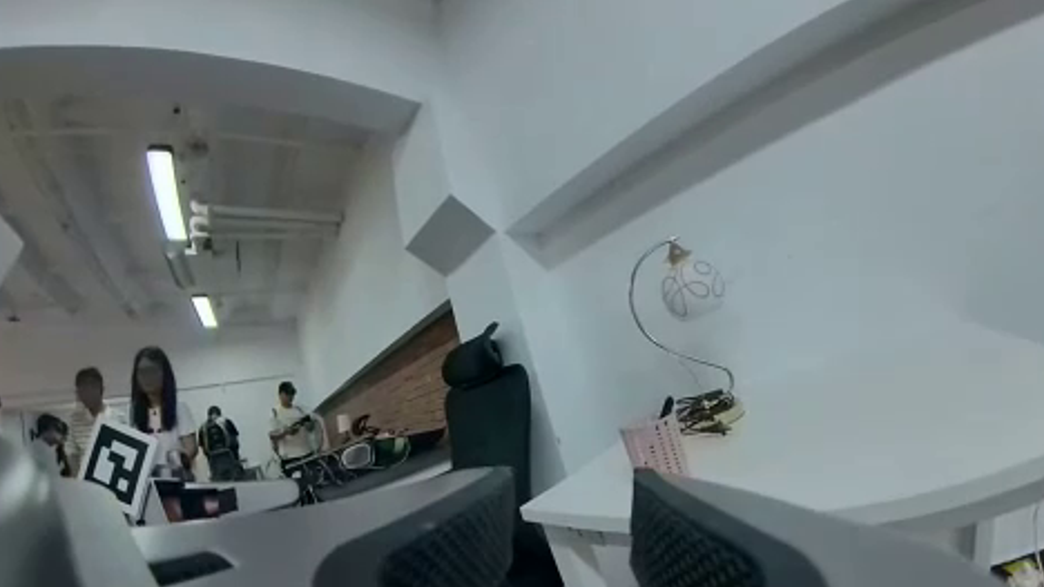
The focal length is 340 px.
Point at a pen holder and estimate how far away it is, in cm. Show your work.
Location: (654, 440)
Endpoints: (627, 455), (682, 444)
Size in the image = sqrt((682 - 627)^2 + (455 - 444)^2) = 56 px
True size: about 7.9 cm
Depth = focal length * true size / size in the image = 340 * 7.9 / 56 = 48.0 cm
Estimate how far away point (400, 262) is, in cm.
190.4
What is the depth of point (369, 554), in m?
0.06
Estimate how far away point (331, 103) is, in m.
1.05
